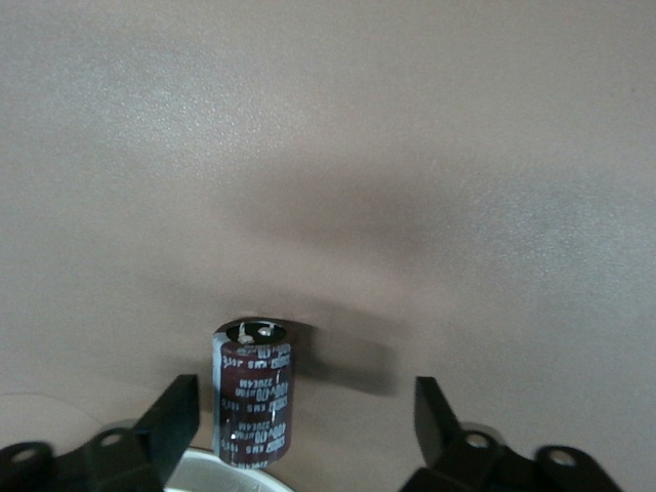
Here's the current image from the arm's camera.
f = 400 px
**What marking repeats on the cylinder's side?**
Rows of pale printed text repeat around its dark side.

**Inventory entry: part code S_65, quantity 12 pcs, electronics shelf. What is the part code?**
The part code is S_65.

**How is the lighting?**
Dim and uneven, with soft shadows

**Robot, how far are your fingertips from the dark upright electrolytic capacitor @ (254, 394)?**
3.7 cm

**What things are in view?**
A capacitor, a white round rim, black gripper fingers, a pale surface

